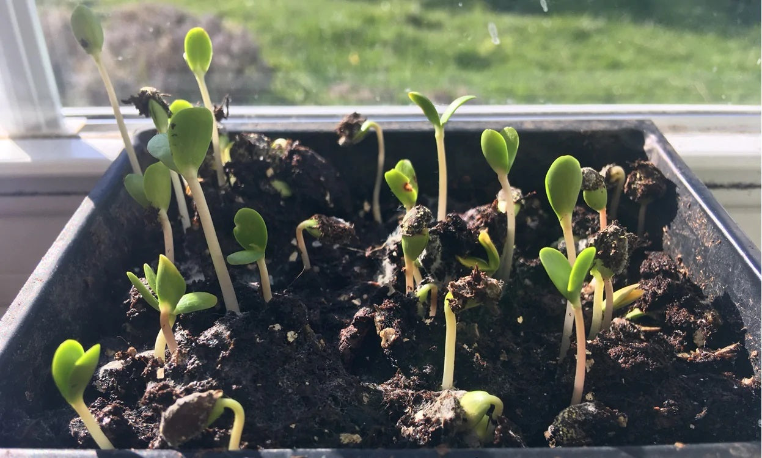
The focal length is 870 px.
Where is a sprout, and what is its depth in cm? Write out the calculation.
Location: (563, 209)
Opposite edges: (563, 156), (564, 356)
Apparent span = √((564 - 563)² + (356 - 156)²) = 200 px
True span ≈ 5.1 cm
Distance from the camera = focal length · true span / apparent span = 870 · 5.1 / 200 = 22.2 cm
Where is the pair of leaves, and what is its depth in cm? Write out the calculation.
Location: (170, 289)
Opposite edges: (127, 272), (209, 308)
Apparent span = √((209 - 127)² + (308 - 272)²) = 90 px
True span ≈ 2.2 cm
Distance from the camera = focal length · true span / apparent span = 870 · 2.2 / 90 = 21.3 cm
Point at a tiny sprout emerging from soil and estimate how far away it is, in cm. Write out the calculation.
Location: (188, 165)
Opposite edges: (184, 110), (228, 309)
Apparent span = √((228 - 184)² + (309 - 110)²) = 204 px
True span ≈ 4.9 cm
Distance from the camera = focal length · true span / apparent span = 870 · 4.9 / 204 = 20.9 cm
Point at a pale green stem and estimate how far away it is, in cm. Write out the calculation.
Location: (212, 243)
Opposite edges: (189, 170), (234, 312)
Apparent span = √((234 - 189)² + (312 - 170)²) = 149 px
True span ≈ 4.0 cm
Distance from the camera = focal length · true span / apparent span = 870 · 4.0 / 149 = 23.4 cm
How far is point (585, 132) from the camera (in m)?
0.300
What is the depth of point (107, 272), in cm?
25.9
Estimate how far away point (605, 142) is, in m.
0.301
